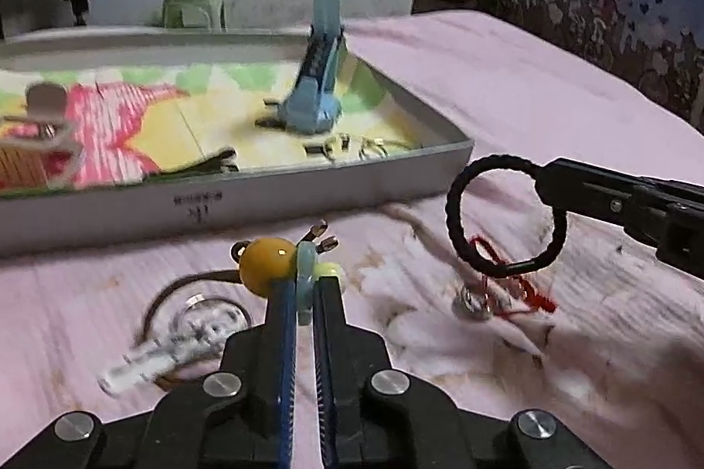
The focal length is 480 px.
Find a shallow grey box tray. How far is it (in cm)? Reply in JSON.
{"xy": [186, 208], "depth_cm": 22.0}
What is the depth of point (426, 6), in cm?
159.8
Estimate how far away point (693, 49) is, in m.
0.851
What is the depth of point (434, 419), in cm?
6.4
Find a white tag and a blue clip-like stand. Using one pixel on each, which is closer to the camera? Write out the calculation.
White tag: pixel (186, 327), depth: about 17.0 cm
Blue clip-like stand: pixel (317, 88), depth: about 33.2 cm
Comparison: 17.0 < 33.2
Closer: white tag
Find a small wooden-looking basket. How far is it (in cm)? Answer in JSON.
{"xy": [28, 154], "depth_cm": 22.4}
